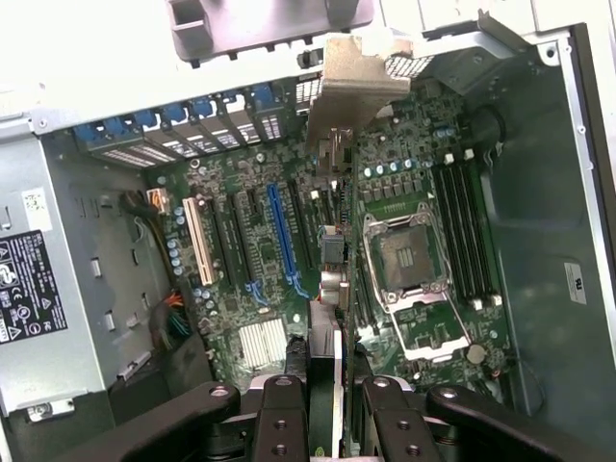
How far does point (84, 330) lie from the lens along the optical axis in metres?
0.235

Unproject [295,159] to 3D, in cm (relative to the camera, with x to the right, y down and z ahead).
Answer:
(-1.2, -7.6, 37.7)

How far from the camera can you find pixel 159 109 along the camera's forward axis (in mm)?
260

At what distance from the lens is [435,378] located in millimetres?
390

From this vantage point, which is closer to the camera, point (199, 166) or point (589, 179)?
point (589, 179)

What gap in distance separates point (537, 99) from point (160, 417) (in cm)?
30.0

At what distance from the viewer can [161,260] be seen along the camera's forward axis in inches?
14.64

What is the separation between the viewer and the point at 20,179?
9.02 inches

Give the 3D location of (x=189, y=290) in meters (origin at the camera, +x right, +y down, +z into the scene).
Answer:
(-0.117, 0.054, 0.374)

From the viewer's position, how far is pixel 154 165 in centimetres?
36.2

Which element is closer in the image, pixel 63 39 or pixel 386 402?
pixel 386 402

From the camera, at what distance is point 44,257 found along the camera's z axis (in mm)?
232

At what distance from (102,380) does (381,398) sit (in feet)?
0.688

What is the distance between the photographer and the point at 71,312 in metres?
0.234

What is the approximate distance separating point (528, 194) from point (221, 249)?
10.91 inches

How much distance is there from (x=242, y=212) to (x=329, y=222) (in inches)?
3.45

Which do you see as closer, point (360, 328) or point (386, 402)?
point (386, 402)

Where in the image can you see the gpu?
(351, 82)

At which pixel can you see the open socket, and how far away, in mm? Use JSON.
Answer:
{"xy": [404, 255], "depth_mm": 382}
